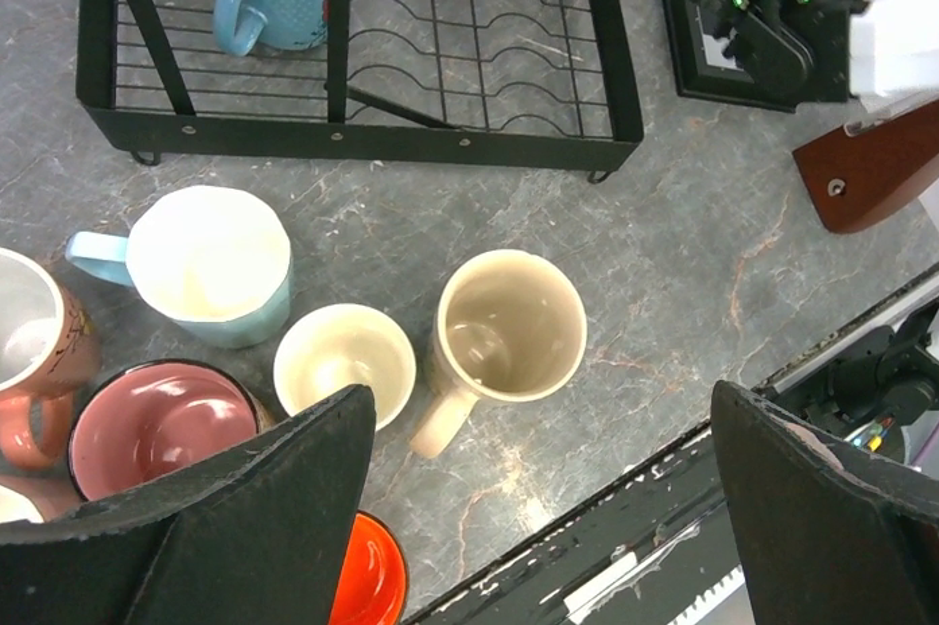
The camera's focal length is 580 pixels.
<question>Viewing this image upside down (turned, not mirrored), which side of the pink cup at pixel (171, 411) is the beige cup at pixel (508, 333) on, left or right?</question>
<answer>Left</answer>
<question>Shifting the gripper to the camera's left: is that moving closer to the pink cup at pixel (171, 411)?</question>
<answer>Yes</answer>
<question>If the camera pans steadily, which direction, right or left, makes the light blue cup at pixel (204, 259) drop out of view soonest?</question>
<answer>Right</answer>
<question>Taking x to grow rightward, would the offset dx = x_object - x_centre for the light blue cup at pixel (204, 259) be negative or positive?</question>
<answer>Negative</answer>
